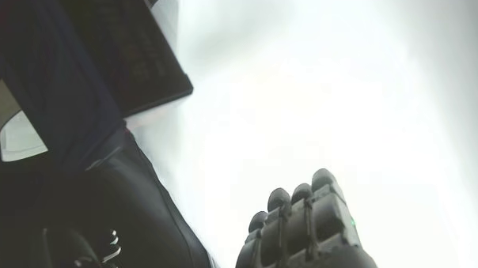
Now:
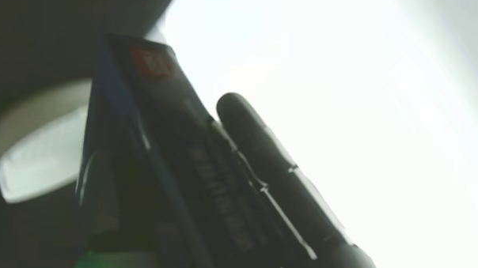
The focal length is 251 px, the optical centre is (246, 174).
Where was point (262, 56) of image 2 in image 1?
[275, 40]
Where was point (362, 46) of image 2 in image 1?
[378, 42]
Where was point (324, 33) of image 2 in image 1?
[342, 24]
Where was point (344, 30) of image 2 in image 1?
[362, 24]
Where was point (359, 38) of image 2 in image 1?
[376, 34]
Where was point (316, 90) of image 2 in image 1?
[327, 81]
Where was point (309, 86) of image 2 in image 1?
[320, 76]
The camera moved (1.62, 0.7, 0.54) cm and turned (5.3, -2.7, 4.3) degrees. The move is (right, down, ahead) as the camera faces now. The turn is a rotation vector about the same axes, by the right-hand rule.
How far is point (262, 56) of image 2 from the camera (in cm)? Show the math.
In image 1: (275, 40)
Lens distortion: small
Without the rotation = (275, 40) rotated by (-5.3, 2.7, -4.3) degrees = (277, 66)
Parallax in x = 277 - 262 = 15 px
Pixels from centre = 277 - 246 = 31 px
Depth = (focal length * move right - pixels from centre * move ahead) / parallax = (251 * 1.62 - 31 * 0.54) / 15 = (406.62 - 16.74) / 15 = 389.88 / 15 = 26.0 cm
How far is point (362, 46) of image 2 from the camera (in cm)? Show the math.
In image 1: (378, 42)
Lens distortion: small
Without the rotation = (378, 42) rotated by (-5.3, 2.7, -4.3) degrees = (378, 58)
Parallax in x = 378 - 362 = 16 px
Pixels from centre = 378 - 246 = 132 px
Depth = (focal length * move right - pixels from centre * move ahead) / parallax = (251 * 1.62 - 132 * 0.54) / 16 = (406.62 - 71.28) / 16 = 335.34 / 16 = 21.0 cm
